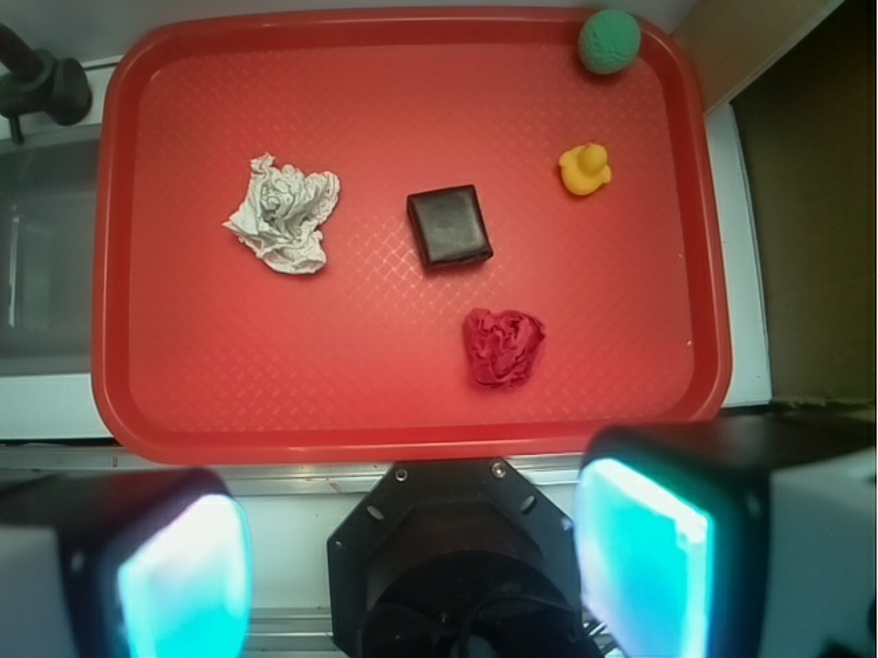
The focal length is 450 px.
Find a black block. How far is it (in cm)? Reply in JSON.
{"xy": [450, 228], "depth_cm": 26.7}
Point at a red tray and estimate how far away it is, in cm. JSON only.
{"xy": [136, 398], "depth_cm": 27.0}
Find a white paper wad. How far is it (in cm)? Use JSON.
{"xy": [283, 213], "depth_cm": 26.4}
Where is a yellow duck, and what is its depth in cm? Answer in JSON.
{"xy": [586, 169], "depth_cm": 27.5}
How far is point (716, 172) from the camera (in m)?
0.300
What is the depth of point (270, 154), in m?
0.284
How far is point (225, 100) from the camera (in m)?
0.286
